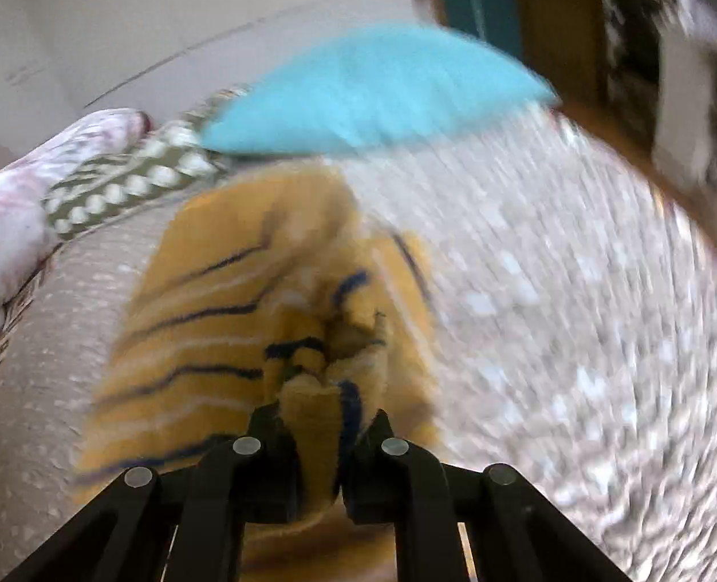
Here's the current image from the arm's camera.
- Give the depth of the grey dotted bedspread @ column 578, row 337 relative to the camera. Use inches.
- 7.6 inches
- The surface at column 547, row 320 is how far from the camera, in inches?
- 8.2 inches
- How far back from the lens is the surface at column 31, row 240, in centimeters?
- 44.5 centimeters
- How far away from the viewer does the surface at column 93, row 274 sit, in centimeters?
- 39.2 centimeters
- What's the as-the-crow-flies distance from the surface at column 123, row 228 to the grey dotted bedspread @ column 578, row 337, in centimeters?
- 59.3 centimeters
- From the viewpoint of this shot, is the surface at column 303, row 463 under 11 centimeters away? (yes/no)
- Yes
